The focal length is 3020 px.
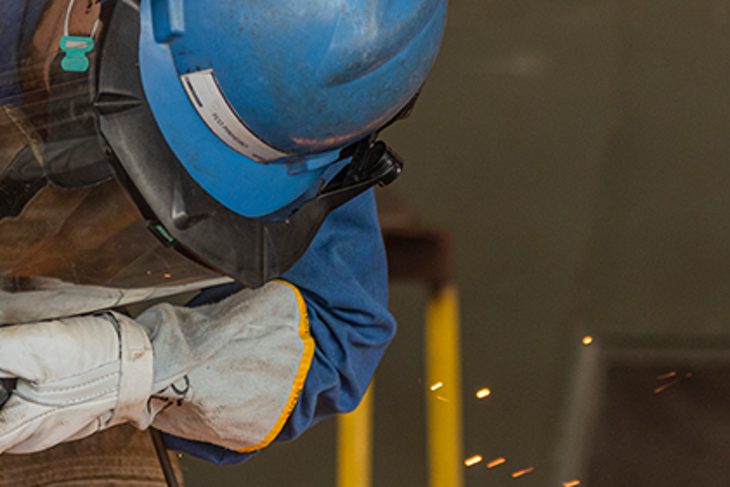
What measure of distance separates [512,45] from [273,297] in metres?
4.25

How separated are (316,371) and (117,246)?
0.42 metres

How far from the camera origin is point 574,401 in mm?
7106

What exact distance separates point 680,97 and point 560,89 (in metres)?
0.28

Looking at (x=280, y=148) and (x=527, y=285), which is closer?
(x=280, y=148)

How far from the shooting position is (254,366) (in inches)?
112

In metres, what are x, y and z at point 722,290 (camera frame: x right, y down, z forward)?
(0.82, 0.11, 6.99)

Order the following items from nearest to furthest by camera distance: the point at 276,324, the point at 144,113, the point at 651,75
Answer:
the point at 144,113, the point at 276,324, the point at 651,75

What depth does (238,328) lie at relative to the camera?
2.84 meters

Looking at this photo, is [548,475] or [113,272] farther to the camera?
[548,475]

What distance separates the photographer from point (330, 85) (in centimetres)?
239

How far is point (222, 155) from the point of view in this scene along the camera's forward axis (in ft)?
8.20

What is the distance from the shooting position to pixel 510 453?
7141 millimetres

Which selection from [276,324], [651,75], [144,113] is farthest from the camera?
[651,75]

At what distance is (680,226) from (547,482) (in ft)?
2.25

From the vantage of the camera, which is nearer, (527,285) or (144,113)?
(144,113)

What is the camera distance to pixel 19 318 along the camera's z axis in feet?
8.94

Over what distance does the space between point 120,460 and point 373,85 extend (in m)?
1.14

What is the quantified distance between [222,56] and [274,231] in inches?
10.3

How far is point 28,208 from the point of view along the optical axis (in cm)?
254

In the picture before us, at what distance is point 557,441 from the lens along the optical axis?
710 centimetres

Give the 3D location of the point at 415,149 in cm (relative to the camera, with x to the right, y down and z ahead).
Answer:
(12, -22, 709)

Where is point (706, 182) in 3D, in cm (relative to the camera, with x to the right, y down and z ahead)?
(79, -14, 701)
